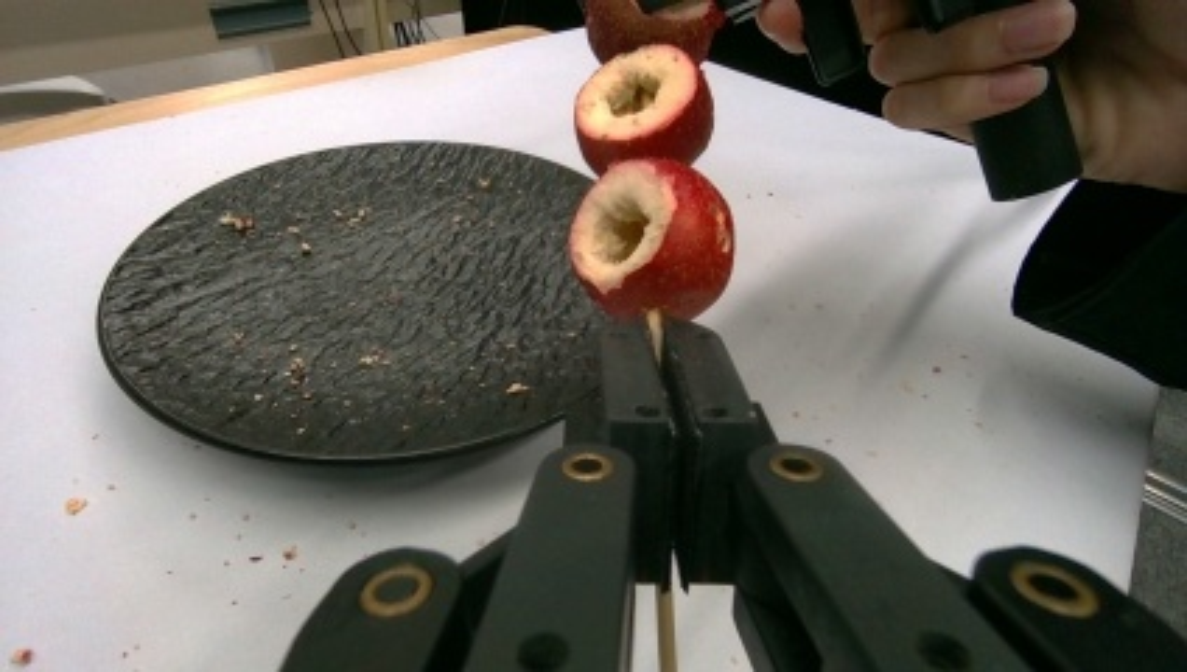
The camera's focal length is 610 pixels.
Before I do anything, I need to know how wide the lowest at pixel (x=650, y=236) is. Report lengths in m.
0.030 m

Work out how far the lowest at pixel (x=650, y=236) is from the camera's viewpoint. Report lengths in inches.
4.0 in

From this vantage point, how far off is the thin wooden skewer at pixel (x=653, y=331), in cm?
10.6 cm

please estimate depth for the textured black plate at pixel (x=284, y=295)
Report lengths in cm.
23.4 cm

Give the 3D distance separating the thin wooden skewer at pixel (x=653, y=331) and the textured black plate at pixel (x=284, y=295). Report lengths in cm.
18.2 cm

